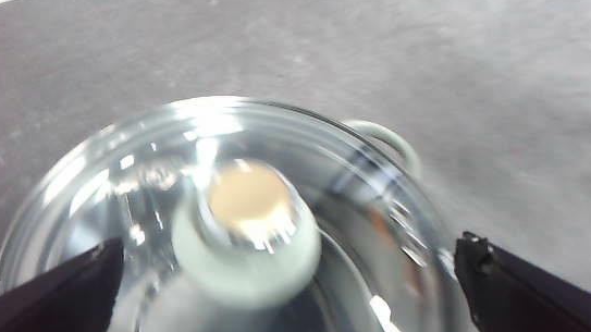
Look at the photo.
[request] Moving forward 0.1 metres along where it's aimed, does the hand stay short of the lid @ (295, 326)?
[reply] yes
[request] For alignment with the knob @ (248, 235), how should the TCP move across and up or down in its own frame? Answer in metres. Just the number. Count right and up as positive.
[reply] -0.019, -0.040
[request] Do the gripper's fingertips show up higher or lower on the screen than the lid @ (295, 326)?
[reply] higher
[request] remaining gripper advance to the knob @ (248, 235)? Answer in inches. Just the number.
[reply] 3.0
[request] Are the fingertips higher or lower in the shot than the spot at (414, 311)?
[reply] higher
